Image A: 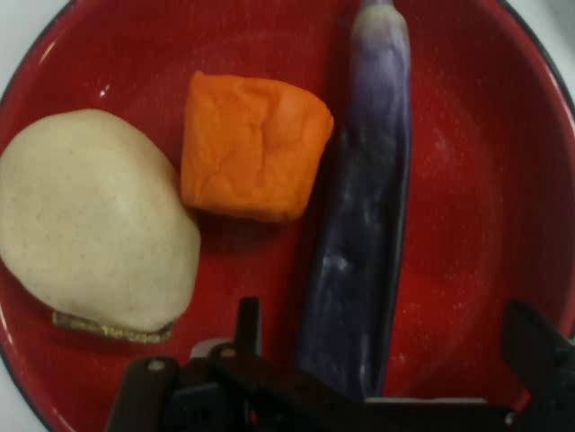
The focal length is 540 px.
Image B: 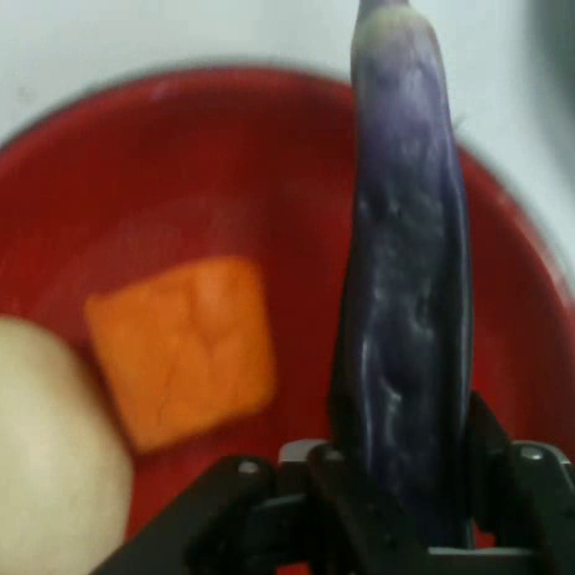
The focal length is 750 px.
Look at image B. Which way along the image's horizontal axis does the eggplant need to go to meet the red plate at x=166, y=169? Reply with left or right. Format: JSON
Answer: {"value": "left"}
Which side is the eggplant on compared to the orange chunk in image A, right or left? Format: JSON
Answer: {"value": "right"}
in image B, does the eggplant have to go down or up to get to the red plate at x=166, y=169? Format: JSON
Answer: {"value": "up"}
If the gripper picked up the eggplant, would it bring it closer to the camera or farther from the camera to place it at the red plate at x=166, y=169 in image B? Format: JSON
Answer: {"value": "farther"}
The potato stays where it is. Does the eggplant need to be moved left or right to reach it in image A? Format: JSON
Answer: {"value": "left"}
